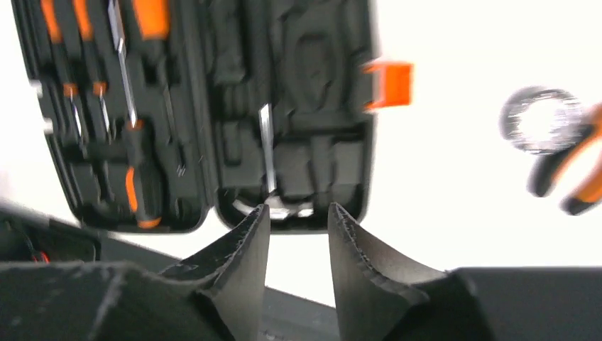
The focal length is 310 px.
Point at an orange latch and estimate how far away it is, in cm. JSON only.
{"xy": [394, 71], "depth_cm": 25.9}
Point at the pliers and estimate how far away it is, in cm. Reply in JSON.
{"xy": [586, 197], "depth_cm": 26.7}
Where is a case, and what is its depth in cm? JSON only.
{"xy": [314, 56], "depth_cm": 25.4}
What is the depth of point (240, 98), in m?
0.284
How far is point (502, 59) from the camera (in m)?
0.256
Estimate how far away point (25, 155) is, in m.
0.328
